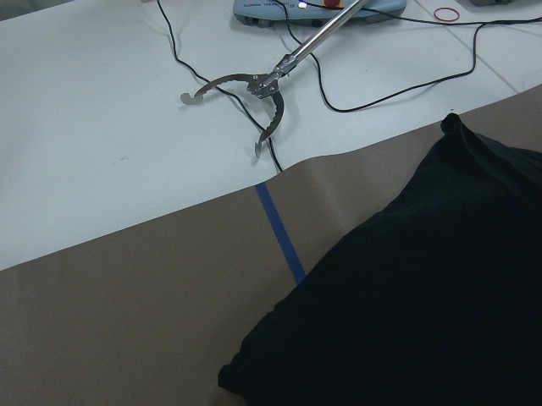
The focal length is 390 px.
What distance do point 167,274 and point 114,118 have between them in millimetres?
360

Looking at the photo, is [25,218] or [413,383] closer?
[413,383]

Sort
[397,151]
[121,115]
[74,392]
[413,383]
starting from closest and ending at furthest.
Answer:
[413,383] < [74,392] < [397,151] < [121,115]

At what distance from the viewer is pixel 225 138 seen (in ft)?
1.833

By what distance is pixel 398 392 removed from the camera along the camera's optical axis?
263 mm

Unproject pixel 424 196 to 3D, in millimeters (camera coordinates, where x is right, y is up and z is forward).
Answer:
(133, 7, 342)

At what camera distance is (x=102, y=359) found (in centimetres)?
30.1

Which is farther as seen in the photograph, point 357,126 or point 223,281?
point 357,126

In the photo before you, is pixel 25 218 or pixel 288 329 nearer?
pixel 288 329

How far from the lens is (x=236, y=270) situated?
331 millimetres

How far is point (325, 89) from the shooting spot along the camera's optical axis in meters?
0.599

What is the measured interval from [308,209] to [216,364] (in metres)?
0.151

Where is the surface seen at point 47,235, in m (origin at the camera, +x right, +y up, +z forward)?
(-0.279, -0.038, 0.489)

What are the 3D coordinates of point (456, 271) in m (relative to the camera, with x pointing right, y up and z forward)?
(0.143, -0.051, 0.304)

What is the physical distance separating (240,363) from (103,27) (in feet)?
2.339

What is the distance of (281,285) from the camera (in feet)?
1.051

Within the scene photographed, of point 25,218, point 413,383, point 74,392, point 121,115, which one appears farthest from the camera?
point 121,115

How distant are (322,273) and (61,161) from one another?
43.6 cm

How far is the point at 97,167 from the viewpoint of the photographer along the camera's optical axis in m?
0.547

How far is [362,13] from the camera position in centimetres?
65.0

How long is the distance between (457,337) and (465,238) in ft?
0.258

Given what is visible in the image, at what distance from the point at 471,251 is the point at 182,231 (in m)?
0.243

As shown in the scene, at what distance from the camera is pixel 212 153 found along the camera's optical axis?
1.784 feet
